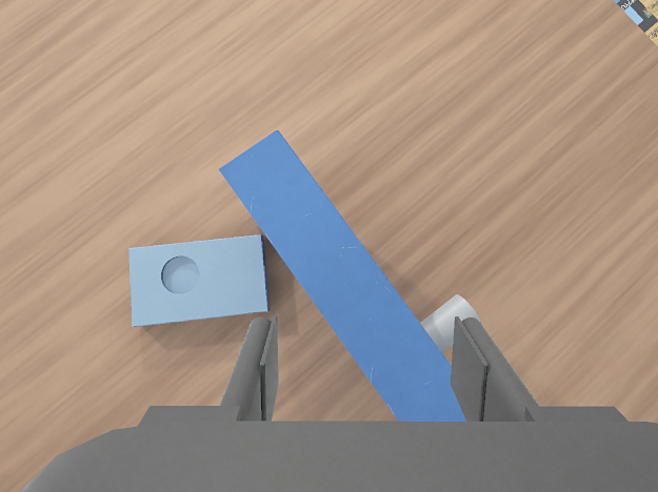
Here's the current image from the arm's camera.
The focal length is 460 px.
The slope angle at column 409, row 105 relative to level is 0 deg.
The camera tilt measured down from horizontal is 86 deg.
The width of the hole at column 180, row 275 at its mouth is 2.0 centimeters.
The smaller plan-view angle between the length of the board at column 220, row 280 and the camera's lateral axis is 6 deg.
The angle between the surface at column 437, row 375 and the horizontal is 0 deg.
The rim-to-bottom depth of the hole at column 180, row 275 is 0.3 centimeters.
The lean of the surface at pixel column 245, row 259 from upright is 90 deg.
